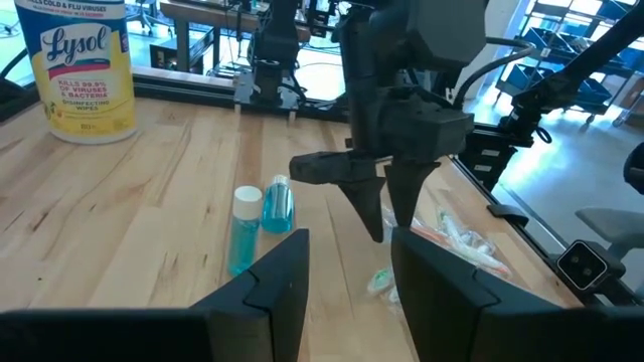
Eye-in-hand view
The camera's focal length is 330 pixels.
the small teal tube at (278, 204) camera distance: 38.1 cm
camera range to the surface at (166, 66): 219.2 cm
estimated depth of the surface at (542, 181): 276.6 cm
